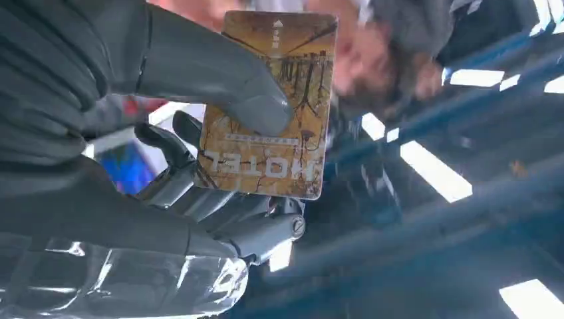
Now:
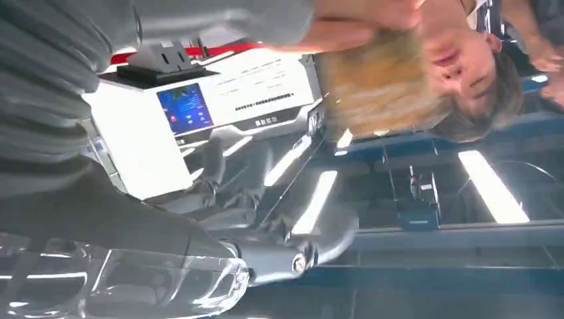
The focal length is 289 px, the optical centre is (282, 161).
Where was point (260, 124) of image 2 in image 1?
hidden
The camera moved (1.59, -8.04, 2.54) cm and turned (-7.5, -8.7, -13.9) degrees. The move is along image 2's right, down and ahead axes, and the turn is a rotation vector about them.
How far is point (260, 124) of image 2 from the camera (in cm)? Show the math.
Same point in image 1: hidden, so can't triangulate
Depth by eye ≈ 682.5 cm
